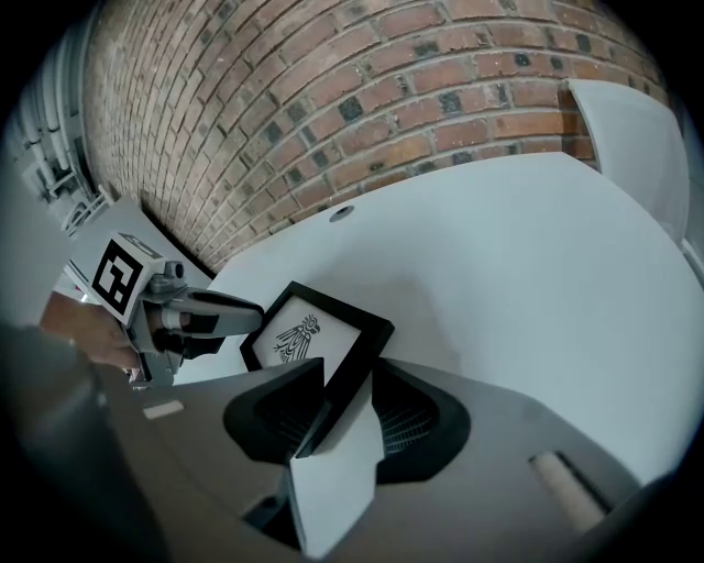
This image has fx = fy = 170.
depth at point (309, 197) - 16 inches
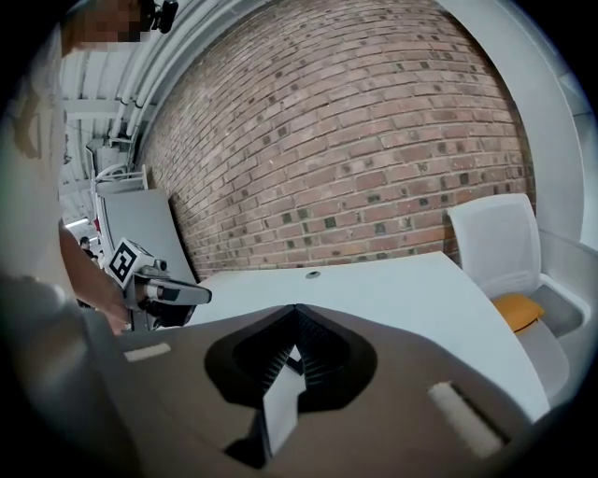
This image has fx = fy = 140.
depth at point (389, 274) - 15 inches
